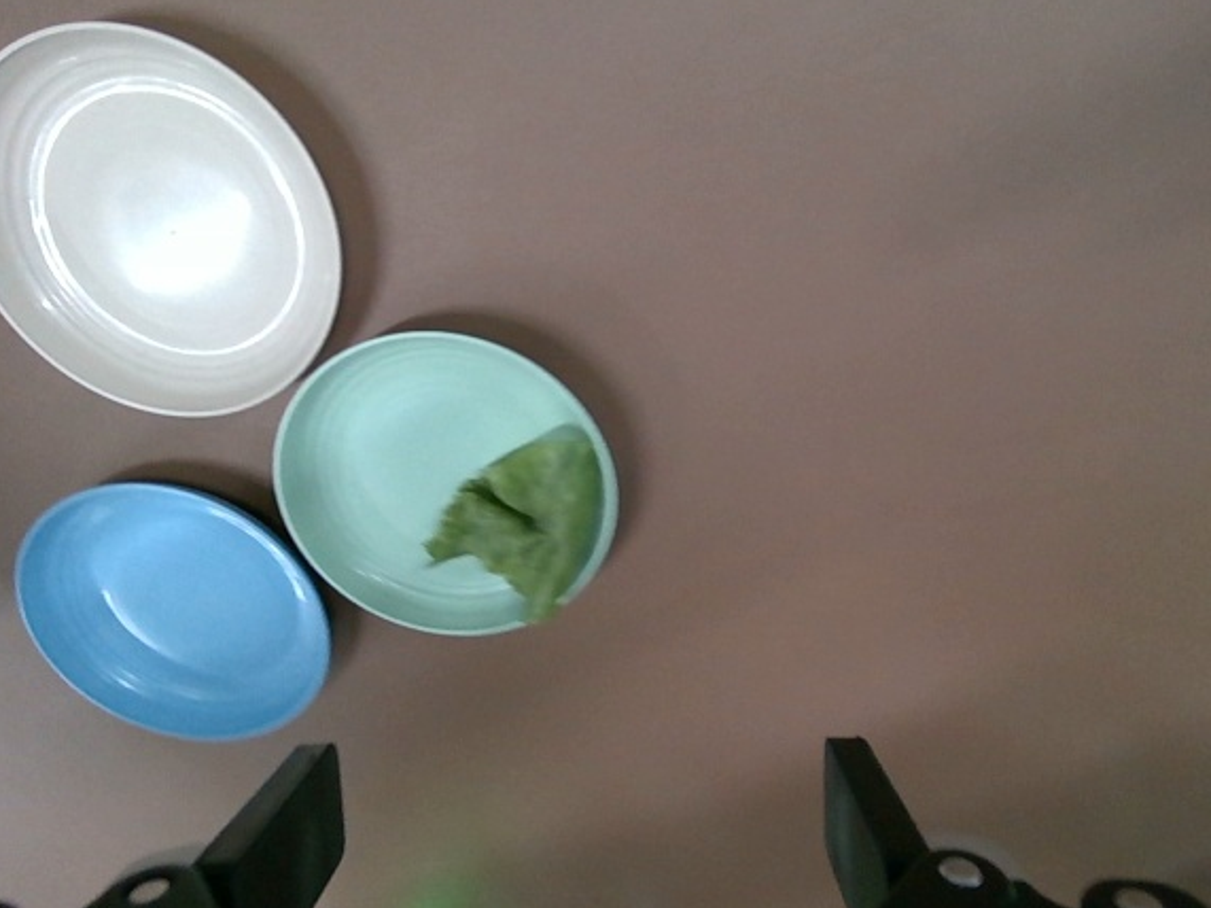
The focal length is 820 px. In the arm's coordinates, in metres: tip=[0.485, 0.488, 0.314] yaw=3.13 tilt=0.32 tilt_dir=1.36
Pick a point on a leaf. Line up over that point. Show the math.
Leaf: at (524, 514)
Where the gripper would land: (653, 315)
Offset right in the image ≈ -0.075 m
Offset up in the image ≈ -0.113 m
Image right, in the arm's axes = (cos(yaw), sin(yaw)) = (cos(3.13), sin(3.13)) = (-1.000, 0.012)
Image up, in the arm's axes = (-sin(yaw), cos(yaw)) = (-0.012, -1.000)
Move = offset right × image right + offset up × image up = -0.075 × (-1.000, 0.012) + (-0.113) × (-0.012, -1.000) = (0.076, 0.112) m
Target = tip + move = (0.485, 0.488) + (0.076, 0.112) = (0.561, 0.600) m
Length of the move = √(0.076² + 0.112²) = 0.135 m
Lined up before moving (within 0.02 m)? 0.135 ≥ 0.02, so no
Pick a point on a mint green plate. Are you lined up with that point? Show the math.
Mint green plate: at (408, 412)
Where the gripper would land: (653, 315)
Offset right in the image ≈ -0.141 m
Offset up in the image ≈ -0.055 m
Image right, in the arm's axes = (cos(yaw), sin(yaw)) = (cos(3.13), sin(3.13)) = (-1.000, 0.012)
Image up, in the arm's axes = (-sin(yaw), cos(yaw)) = (-0.012, -1.000)
Move = offset right × image right + offset up × image up = -0.141 × (-1.000, 0.012) + (-0.055) × (-0.012, -1.000) = (0.142, 0.053) m
Target = tip + move = (0.485, 0.488) + (0.142, 0.053) = (0.627, 0.541) m
Length of the move = √(0.142² + 0.053²) = 0.152 m
Lined up (within 0.02 m)? 0.152 ≥ 0.02, so no
